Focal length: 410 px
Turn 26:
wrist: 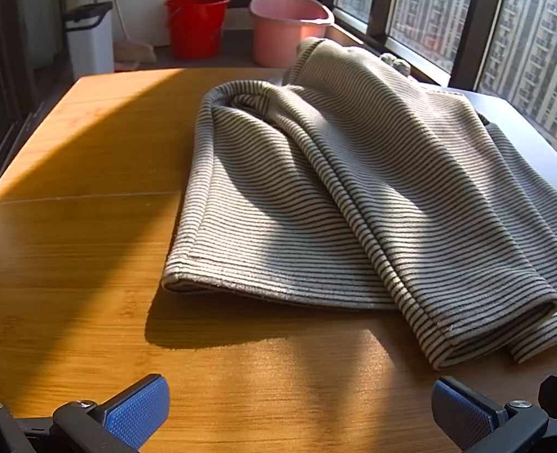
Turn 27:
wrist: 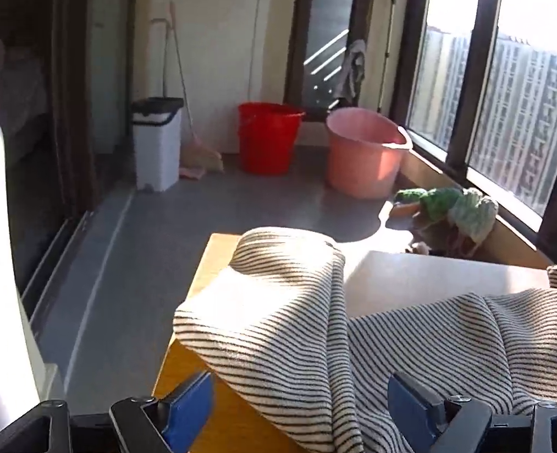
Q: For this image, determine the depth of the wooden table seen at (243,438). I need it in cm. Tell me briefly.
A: Close to 19.5 cm.
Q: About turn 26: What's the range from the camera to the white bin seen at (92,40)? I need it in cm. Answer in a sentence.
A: The depth is 157.3 cm.
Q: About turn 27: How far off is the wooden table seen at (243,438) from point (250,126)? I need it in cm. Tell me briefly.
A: About 187.5 cm, straight-line.
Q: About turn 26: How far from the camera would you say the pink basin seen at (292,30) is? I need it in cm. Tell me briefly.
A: About 179.5 cm.
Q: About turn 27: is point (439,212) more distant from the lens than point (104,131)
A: no
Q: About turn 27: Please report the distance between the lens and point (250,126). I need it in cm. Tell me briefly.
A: Around 196.6 cm.
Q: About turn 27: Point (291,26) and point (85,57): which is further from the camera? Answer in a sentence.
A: Point (291,26) is more distant.
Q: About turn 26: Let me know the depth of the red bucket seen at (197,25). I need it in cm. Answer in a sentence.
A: I'd say 189.8 cm.
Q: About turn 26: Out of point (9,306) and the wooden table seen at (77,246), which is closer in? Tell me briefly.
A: Point (9,306), I think.
